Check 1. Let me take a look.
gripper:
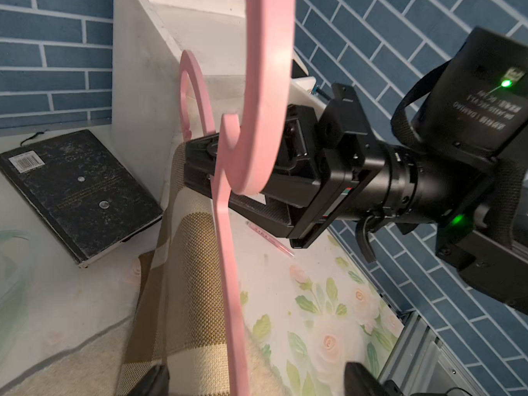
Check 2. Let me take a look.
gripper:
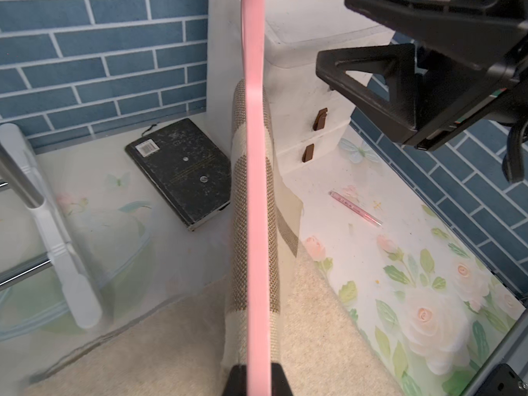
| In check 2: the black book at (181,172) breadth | 149 millimeters |
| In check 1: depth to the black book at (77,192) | 419 millimeters |
